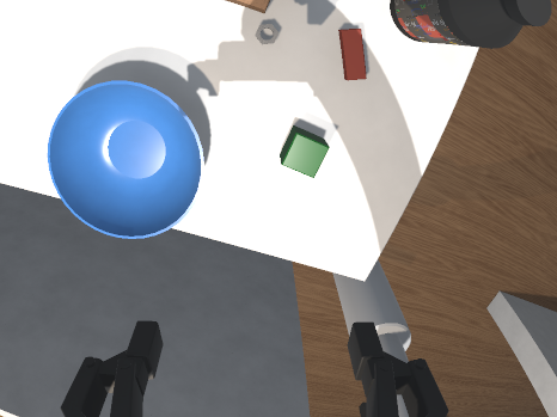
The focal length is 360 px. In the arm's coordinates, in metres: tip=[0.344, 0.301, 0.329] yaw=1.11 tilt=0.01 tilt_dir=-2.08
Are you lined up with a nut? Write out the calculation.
Nut: at (267, 26)
Where the gripper would land: (257, 154)
Error right in the image ≈ 0.010 m
Error up in the image ≈ 0.131 m
Image right, in the arm's axes = (cos(yaw), sin(yaw)) = (cos(1.11), sin(1.11)) = (0.445, 0.896)
Image up, in the arm's axes = (-sin(yaw), cos(yaw)) = (-0.896, 0.445)
Move = error right × image right + error up × image up = 0.010 × (0.445, 0.896) + 0.131 × (-0.896, 0.445) = (-0.113, 0.067) m
Target = tip + move = (0.344, 0.301) + (-0.113, 0.067) = (0.231, 0.368) m
Distance to move = √((-0.113)² + 0.067²) = 0.131 m
Lined up (within 0.02 m)? 0.131 ≥ 0.02, so no
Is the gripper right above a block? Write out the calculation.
Block: at (304, 152)
Where the gripper would land: (257, 154)
Error right in the image ≈ 0.044 m
Error up in the image ≈ 0.013 m
Image right, in the arm's axes = (cos(yaw), sin(yaw)) = (cos(1.11), sin(1.11)) = (0.445, 0.896)
Image up, in the arm's axes = (-sin(yaw), cos(yaw)) = (-0.896, 0.445)
Move = error right × image right + error up × image up = 0.044 × (0.445, 0.896) + 0.013 × (-0.896, 0.445) = (0.008, 0.045) m
Target = tip + move = (0.344, 0.301) + (0.008, 0.045) = (0.352, 0.346) m
Distance to move = √(0.008² + 0.045²) = 0.046 m
Lined up (within 0.02 m)? 0.046 ≥ 0.02, so no
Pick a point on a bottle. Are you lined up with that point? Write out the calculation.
Bottle: at (469, 7)
Where the gripper would land: (257, 154)
Error right in the image ≈ 0.139 m
Error up in the image ≈ 0.154 m
Image right, in the arm's axes = (cos(yaw), sin(yaw)) = (cos(1.11), sin(1.11)) = (0.445, 0.896)
Image up, in the arm's axes = (-sin(yaw), cos(yaw)) = (-0.896, 0.445)
Move = error right × image right + error up × image up = 0.139 × (0.445, 0.896) + 0.154 × (-0.896, 0.445) = (-0.076, 0.193) m
Target = tip + move = (0.344, 0.301) + (-0.076, 0.193) = (0.268, 0.494) m
Distance to move = √((-0.076)² + 0.193²) = 0.207 m
Lined up (within 0.02 m)? 0.207 ≥ 0.02, so no
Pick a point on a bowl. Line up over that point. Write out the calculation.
Bowl: at (126, 159)
Where the gripper would land: (257, 154)
Error right in the image ≈ -0.141 m
Error up in the image ≈ 0.000 m
Image right, in the arm's axes = (cos(yaw), sin(yaw)) = (cos(1.11), sin(1.11)) = (0.445, 0.896)
Image up, in the arm's axes = (-sin(yaw), cos(yaw)) = (-0.896, 0.445)
Move = error right × image right + error up × image up = -0.141 × (0.445, 0.896) + 0.000 × (-0.896, 0.445) = (-0.063, -0.126) m
Target = tip + move = (0.344, 0.301) + (-0.063, -0.126) = (0.281, 0.175) m
Distance to move = √((-0.063)² + (-0.126)²) = 0.141 m
Lined up before the move (within 0.02 m)? 0.141 ≥ 0.02, so no
